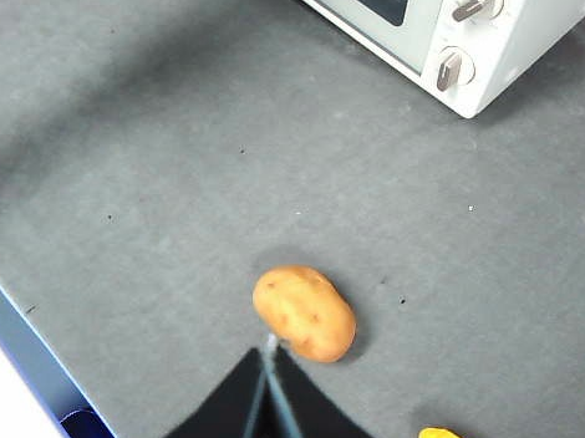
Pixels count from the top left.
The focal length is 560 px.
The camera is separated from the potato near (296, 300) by 43.9 cm.
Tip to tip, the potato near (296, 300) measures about 8.8 cm.
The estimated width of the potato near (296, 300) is 5.8 cm.
